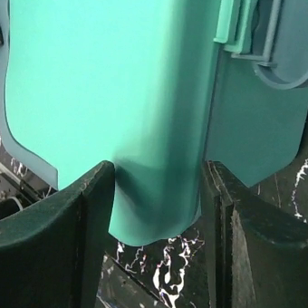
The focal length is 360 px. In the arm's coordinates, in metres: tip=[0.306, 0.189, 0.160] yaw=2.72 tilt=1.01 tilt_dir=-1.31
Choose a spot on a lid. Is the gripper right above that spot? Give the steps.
Lid: at (113, 41)
Where the gripper would land: (156, 165)
Gap right in the picture: about -0.015 m
Gap up in the picture: about 0.051 m
Picture right, in the arm's axes = (cos(yaw), sin(yaw)) = (cos(2.72), sin(2.72)) = (-0.912, 0.409)
Picture up, in the arm's axes = (-sin(yaw), cos(yaw)) = (-0.409, -0.912)
Move = gap right * picture right + gap up * picture up = -0.015 * (-0.912, 0.409) + 0.051 * (-0.409, -0.912) = (-0.007, -0.053) m
New position = tip + move = (0.306, 0.189) + (-0.007, -0.053) = (0.299, 0.136) m
Distance to move = sqrt((-0.007)^2 + (-0.053)^2) = 0.053 m
Lined up (within 0.02 m)? 0.053 >= 0.02, so no
